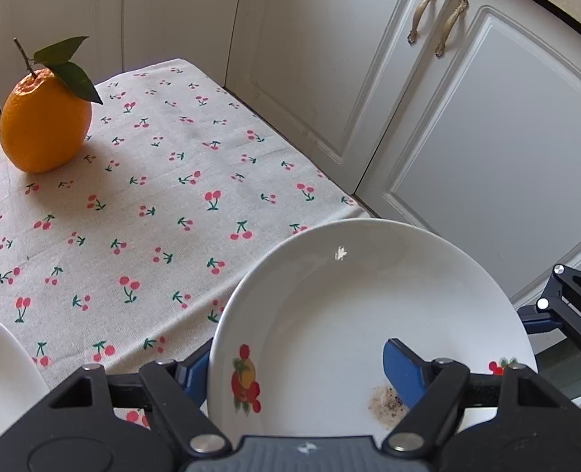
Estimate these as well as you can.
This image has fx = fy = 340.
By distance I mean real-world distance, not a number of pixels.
range pixel column 217, row 400 to pixel column 376, row 88: 75 centimeters
range pixel column 175, row 373 to pixel column 456, row 322: 16 centimeters
range pixel column 288, row 369 to pixel column 490, row 131: 63 centimeters
nearer to lens (pixel column 288, row 369 / pixel column 217, row 400): pixel column 217, row 400
far object pixel column 490, row 131 vs pixel column 175, row 373: pixel column 490, row 131
sensor-to-pixel column 376, row 88 distance: 71 centimeters
depth reading for pixel column 456, row 322: 18 centimeters
